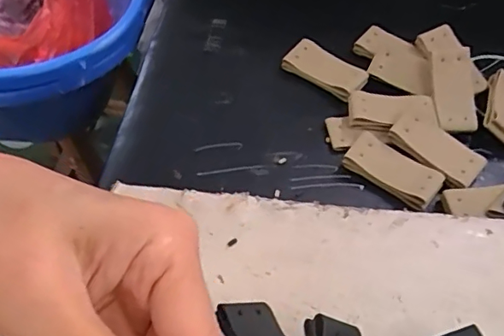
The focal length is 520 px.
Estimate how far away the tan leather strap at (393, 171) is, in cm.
35.1
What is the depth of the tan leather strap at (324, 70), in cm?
40.0
